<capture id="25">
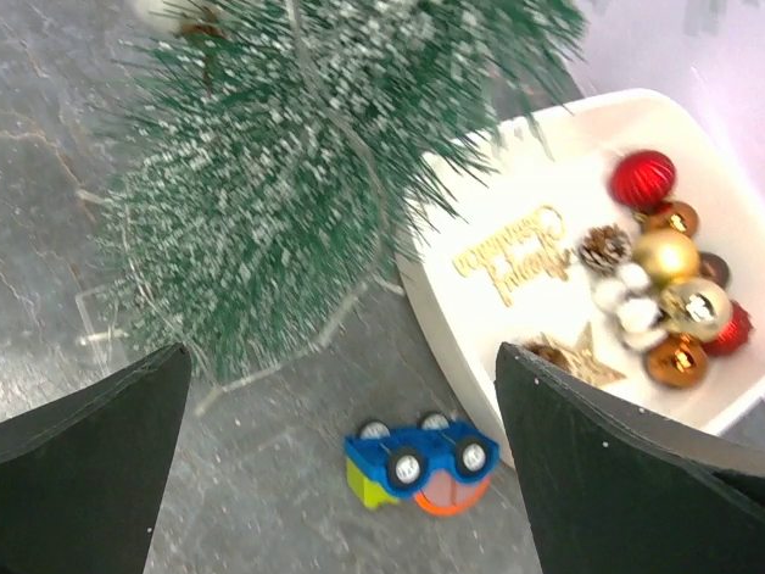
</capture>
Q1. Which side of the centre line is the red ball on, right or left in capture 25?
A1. Right.

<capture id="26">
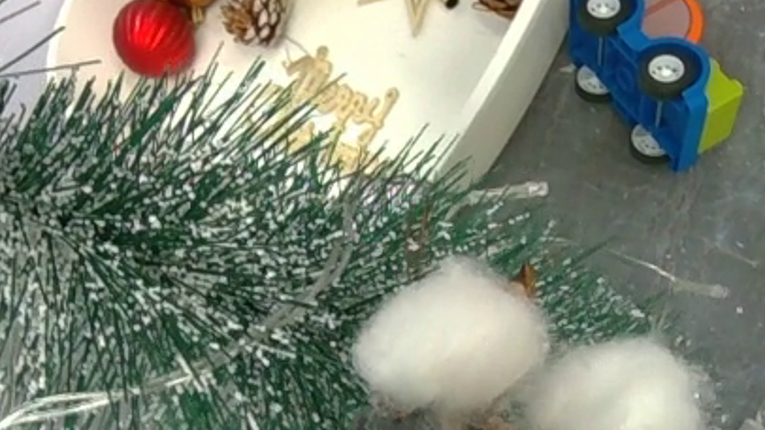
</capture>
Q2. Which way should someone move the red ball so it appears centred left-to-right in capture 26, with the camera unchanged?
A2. Right.

